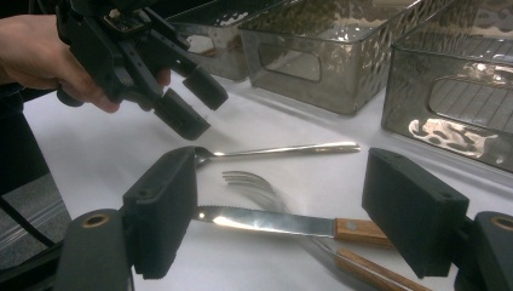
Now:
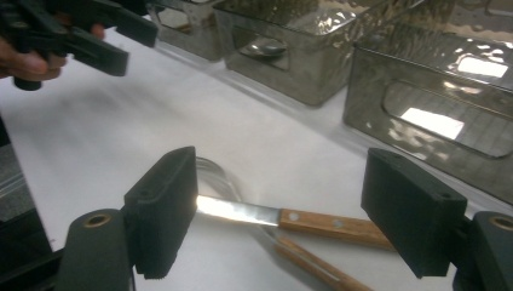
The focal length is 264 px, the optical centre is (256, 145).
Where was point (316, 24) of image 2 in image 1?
[335, 40]
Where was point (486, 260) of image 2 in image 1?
on the gripper
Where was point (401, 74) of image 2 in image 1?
[447, 70]
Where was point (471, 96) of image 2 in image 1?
out of view
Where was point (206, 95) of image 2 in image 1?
[235, 113]
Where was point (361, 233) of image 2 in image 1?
hidden
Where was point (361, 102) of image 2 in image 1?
[402, 105]
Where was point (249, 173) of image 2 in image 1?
[292, 186]
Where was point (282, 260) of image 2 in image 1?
[343, 274]
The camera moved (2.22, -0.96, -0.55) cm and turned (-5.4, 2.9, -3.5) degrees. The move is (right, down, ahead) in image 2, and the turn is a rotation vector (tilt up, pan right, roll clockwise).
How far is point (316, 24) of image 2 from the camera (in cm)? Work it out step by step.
In image 1: (335, 40)
Lens distortion: small
Without the rotation = (335, 40) rotated by (5.4, -2.9, 3.5) degrees = (331, 17)
Disparity in x = 331 − 316 = 15 px
Pixels from centre = 331 − 256 = 75 px
Depth = (focal length × move right − pixels from centre × move ahead) / disparity = (264 × 2.22 − 75 × (-0.55)) / 15 = (586.08 − (-41.25)) / 15 = 627.33 / 15 = 41.8 cm
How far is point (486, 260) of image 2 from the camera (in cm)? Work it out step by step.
In image 1: it moves with the camera, so can't triangulate
Depth ≈ 5.4 cm
